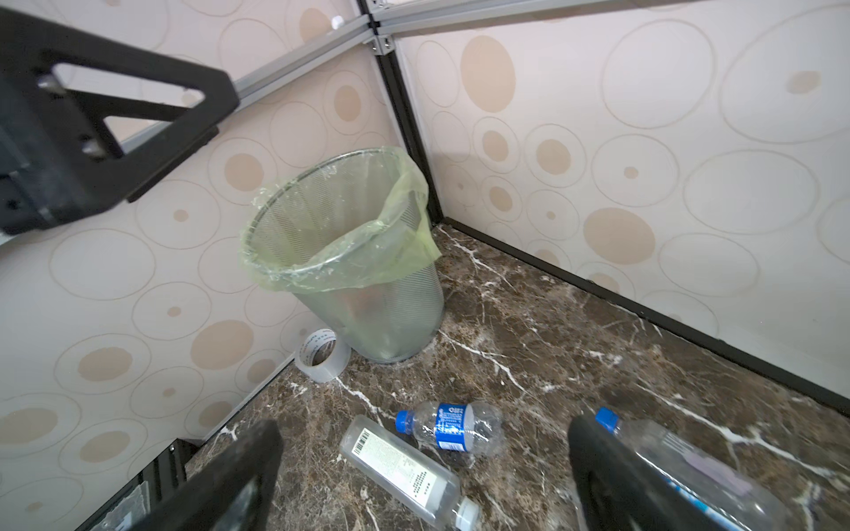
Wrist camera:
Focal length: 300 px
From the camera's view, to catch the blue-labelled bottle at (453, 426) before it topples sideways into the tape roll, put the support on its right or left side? Left
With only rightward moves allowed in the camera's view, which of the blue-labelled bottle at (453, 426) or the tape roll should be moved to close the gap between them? The tape roll
